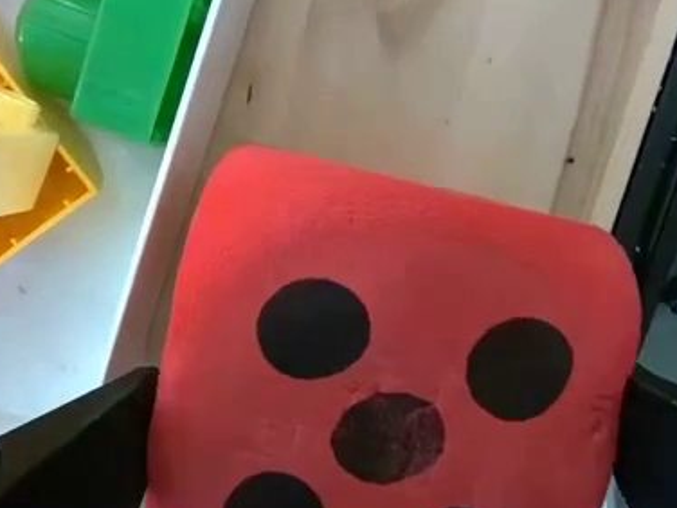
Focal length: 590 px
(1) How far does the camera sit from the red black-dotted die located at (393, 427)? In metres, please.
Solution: The camera is 0.084 m from the red black-dotted die located at (393, 427).
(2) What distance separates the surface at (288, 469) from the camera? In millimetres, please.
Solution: Looks like 84 mm.
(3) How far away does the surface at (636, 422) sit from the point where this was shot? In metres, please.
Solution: I'd say 0.091 m.
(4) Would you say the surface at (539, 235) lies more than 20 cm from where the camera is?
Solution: No
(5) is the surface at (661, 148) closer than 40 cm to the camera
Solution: Yes
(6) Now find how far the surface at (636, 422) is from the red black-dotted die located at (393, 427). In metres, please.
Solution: roughly 0.040 m
